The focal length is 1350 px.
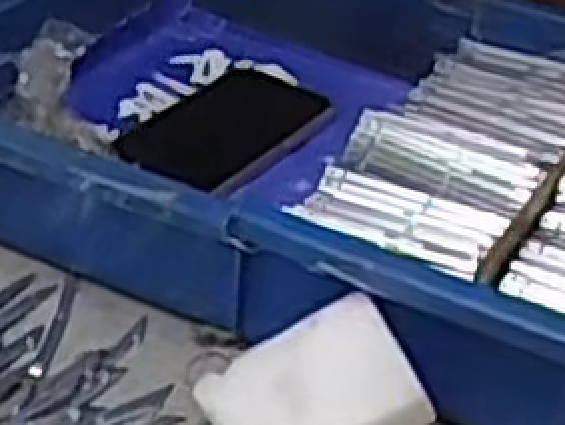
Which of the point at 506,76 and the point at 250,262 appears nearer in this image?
the point at 250,262

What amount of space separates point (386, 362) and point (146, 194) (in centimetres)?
12.2

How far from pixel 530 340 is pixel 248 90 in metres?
0.310

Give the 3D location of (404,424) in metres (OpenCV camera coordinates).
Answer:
(0.045, 0.078, 0.505)

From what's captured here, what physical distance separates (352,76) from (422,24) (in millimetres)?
64

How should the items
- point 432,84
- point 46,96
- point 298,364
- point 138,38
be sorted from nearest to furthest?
point 298,364 → point 46,96 → point 432,84 → point 138,38

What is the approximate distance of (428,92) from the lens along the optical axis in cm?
69.1

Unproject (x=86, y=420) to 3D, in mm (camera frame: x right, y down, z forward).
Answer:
(-77, 82, 536)

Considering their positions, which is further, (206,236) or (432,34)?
(432,34)

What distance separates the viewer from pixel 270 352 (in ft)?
1.735

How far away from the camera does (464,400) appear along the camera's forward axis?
1.781 ft

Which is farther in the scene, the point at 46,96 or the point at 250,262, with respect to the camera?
the point at 46,96

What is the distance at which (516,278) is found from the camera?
0.543 meters

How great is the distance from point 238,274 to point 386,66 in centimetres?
27.2

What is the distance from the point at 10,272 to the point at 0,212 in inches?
1.14

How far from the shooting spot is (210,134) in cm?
72.7

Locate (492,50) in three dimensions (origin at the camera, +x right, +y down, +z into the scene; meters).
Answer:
(0.112, -0.087, 0.726)

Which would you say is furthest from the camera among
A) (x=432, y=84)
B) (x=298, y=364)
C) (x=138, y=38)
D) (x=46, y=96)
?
(x=138, y=38)

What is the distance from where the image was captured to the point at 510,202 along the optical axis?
24.16 inches

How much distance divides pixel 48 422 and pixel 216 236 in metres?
0.100

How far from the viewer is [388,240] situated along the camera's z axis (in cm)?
60.3

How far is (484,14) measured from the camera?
73.5 cm

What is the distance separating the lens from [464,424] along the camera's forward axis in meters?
0.552
